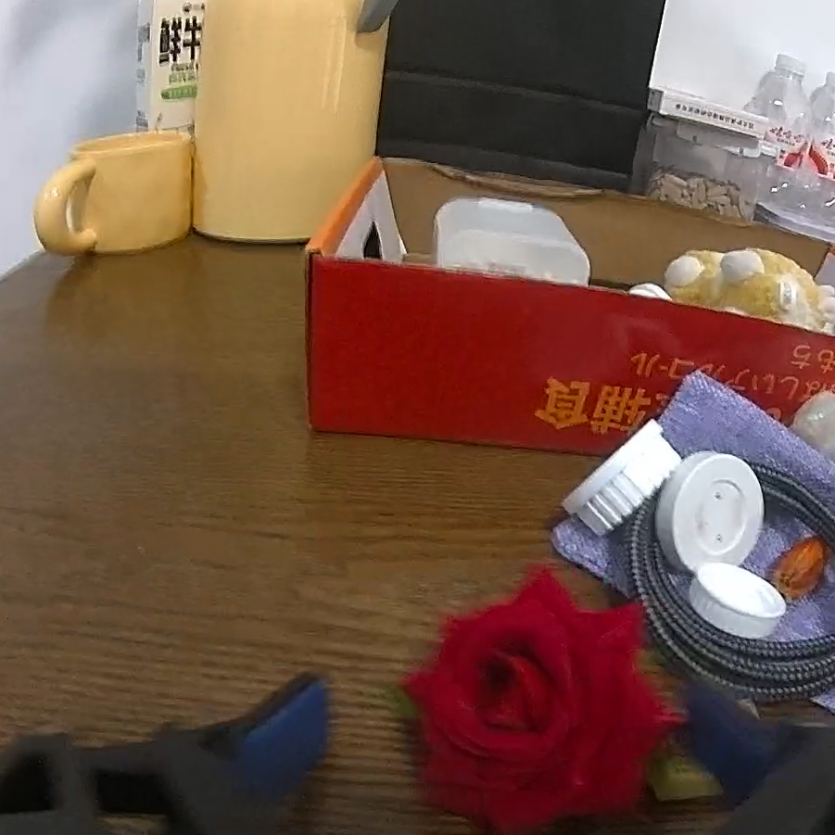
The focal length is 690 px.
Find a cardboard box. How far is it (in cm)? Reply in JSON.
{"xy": [411, 347], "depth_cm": 23.7}
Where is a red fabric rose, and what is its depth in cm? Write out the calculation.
Pixel: (540, 718)
Edges: (421, 728), (641, 675)
Size in the image = √((641 − 421)² + (728 − 675)²) = 226 px
Actual size ≈ 4.6 cm
Distance = focal length × actual size / size in the image = 690 × 4.6 / 226 = 14.0 cm
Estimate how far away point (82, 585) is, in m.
0.18
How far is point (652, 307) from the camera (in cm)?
23.1
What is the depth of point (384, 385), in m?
0.25
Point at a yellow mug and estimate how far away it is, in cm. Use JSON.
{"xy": [123, 192], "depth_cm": 38.5}
